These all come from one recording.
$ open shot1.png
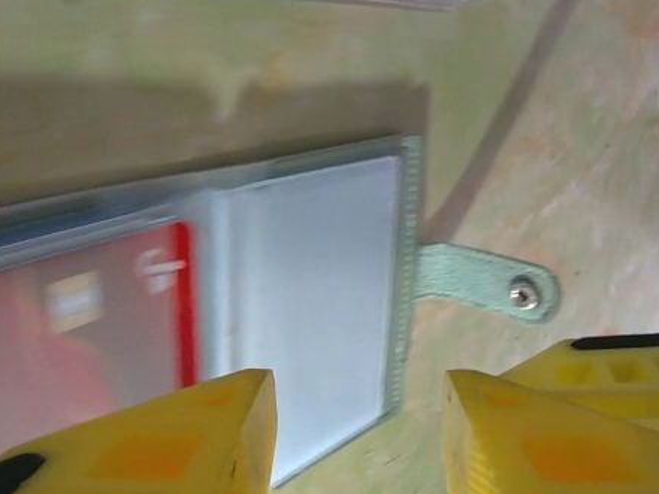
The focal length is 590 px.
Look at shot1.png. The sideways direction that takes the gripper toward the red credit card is left.
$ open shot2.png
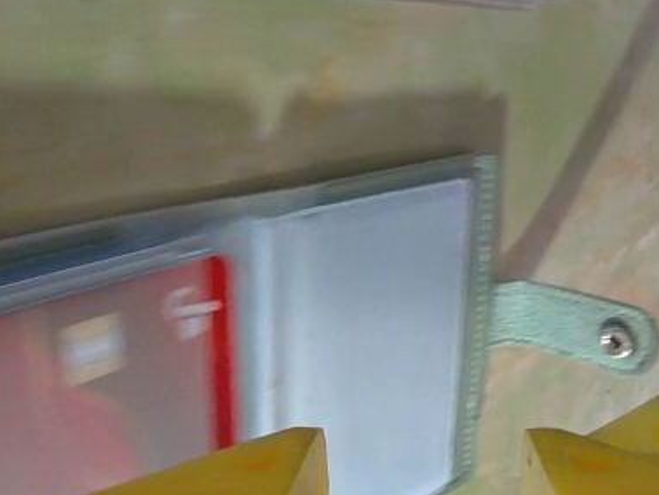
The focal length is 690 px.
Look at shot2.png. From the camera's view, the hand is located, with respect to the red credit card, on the right.
